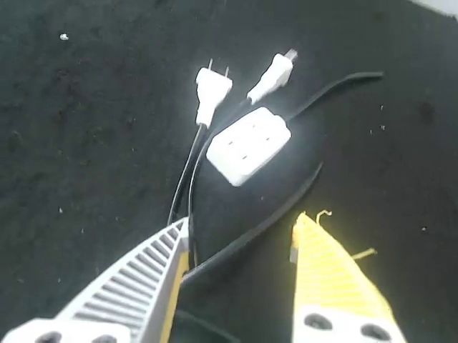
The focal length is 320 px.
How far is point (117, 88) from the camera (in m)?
0.209
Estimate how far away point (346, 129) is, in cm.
24.0
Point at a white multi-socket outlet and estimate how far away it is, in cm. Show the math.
Location: (242, 148)
Edges: (232, 124), (266, 163)
Span in pixels = sqrt((266 - 232)**2 + (163 - 124)**2) = 52 px
Physical span ~ 3.1 cm
Distance from the camera = focal length * physical span / span in pixels = 320 * 3.1 / 52 = 19.1 cm
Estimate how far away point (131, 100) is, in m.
0.208
